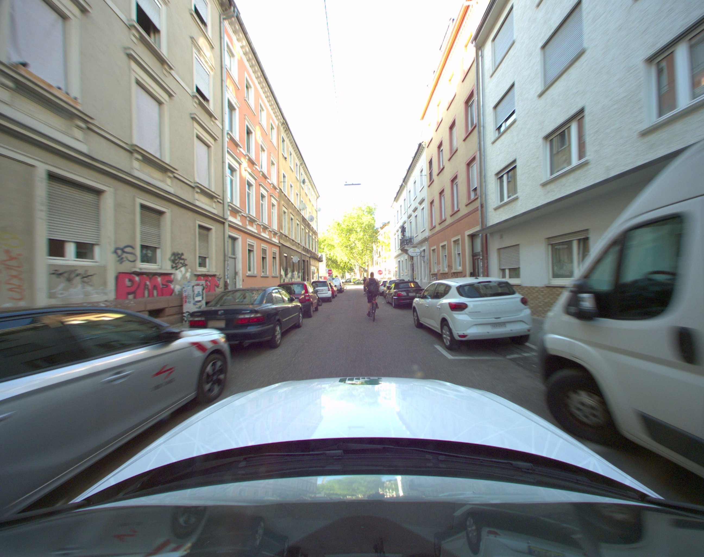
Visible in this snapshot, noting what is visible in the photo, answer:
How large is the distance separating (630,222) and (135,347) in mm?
4300

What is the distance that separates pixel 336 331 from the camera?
773cm

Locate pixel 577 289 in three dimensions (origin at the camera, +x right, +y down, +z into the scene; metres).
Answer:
(1.96, 0.11, 2.34)

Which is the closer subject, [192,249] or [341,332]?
[341,332]

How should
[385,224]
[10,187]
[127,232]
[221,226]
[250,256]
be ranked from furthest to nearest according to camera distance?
1. [385,224]
2. [250,256]
3. [221,226]
4. [127,232]
5. [10,187]

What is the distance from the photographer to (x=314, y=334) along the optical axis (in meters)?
7.43

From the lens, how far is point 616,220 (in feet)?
6.81

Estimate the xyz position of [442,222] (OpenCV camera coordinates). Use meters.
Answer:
(5.59, -3.56, 17.30)

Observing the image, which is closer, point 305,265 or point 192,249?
point 192,249

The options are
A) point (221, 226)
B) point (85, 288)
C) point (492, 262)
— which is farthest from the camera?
point (221, 226)

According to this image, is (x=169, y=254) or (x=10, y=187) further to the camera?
(x=169, y=254)

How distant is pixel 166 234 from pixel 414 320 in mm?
8496

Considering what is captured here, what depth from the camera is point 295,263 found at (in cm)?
2606

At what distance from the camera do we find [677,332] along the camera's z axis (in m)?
1.64

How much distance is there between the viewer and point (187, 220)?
9.60 metres

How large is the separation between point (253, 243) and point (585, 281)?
15791 mm

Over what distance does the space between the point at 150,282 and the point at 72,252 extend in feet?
5.79

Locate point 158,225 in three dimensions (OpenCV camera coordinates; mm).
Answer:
(-6321, -1624, 8389)

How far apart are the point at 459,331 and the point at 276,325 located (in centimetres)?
404

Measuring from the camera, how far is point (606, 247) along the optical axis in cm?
216

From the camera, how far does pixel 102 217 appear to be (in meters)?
6.46

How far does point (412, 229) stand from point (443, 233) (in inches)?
388

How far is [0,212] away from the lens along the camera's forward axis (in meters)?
4.56
